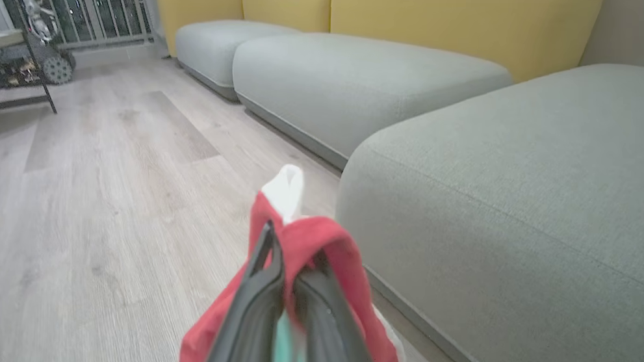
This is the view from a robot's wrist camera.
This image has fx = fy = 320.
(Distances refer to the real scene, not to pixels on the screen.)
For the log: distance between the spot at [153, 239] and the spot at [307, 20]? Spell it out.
One thousand six hundred forty-five millimetres.
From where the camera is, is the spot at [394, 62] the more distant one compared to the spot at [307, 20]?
No.
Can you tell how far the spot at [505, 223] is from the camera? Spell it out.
Four hundred millimetres.
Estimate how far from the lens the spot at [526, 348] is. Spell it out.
Three hundred eighty-nine millimetres.
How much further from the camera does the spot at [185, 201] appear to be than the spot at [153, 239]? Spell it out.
One hundred fifty-six millimetres.
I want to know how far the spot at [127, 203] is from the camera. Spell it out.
Nine hundred ninety-five millimetres.
